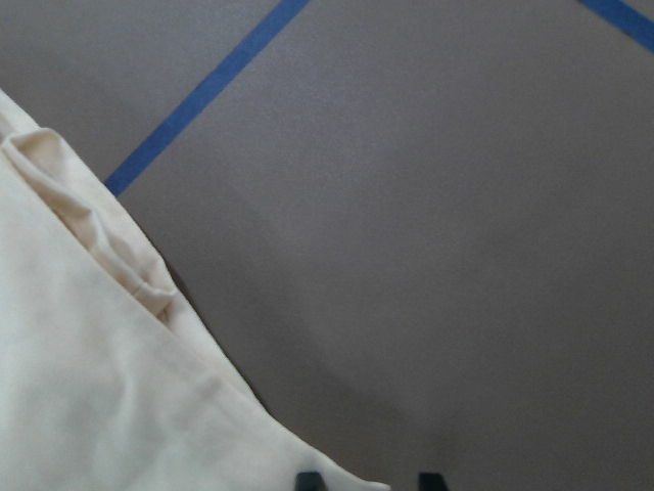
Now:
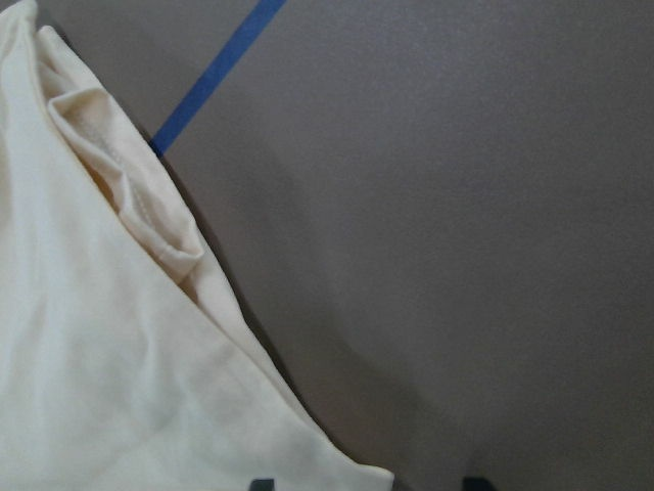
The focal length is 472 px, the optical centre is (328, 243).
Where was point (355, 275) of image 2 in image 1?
[330, 302]
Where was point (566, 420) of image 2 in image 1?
[527, 408]
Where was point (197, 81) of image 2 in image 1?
[157, 128]
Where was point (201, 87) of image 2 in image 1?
[161, 134]
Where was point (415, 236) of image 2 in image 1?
[384, 263]
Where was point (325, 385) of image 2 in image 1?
[307, 411]
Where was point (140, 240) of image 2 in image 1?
[116, 277]
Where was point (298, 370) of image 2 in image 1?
[278, 401]
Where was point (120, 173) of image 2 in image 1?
[88, 211]
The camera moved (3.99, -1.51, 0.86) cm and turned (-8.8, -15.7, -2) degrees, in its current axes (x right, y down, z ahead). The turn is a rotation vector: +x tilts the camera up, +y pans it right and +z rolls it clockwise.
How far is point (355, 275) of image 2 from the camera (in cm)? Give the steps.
Same point in image 1: (330, 302)
Lens distortion: small
With the camera's turn undone = (330, 302) rotated by (8.8, 15.7, 2) degrees = (462, 232)
Disparity in x = 462 - 355 = 107 px
Pixels from centre = 462 - 328 = 134 px
Depth = (focal length · move right - pixels from centre · move ahead) / disparity = (472 · 3.99 - 134 · 0.86) / 107 = (1883.28 - 115.24) / 107 = 1768.04 / 107 = 16.5 cm
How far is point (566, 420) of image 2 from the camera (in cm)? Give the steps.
Same point in image 1: (527, 408)
Lens distortion: small
With the camera's turn undone = (527, 408) rotated by (8.8, 15.7, 2) degrees = (684, 360)
Disparity in x = 684 - 566 = 118 px
Pixels from centre = 684 - 328 = 356 px
Depth = (focal length · move right - pixels from centre · move ahead) / disparity = (472 · 3.99 - 356 · 0.86) / 118 = (1883.28 - 306.16) / 118 = 1577.12 / 118 = 13.4 cm
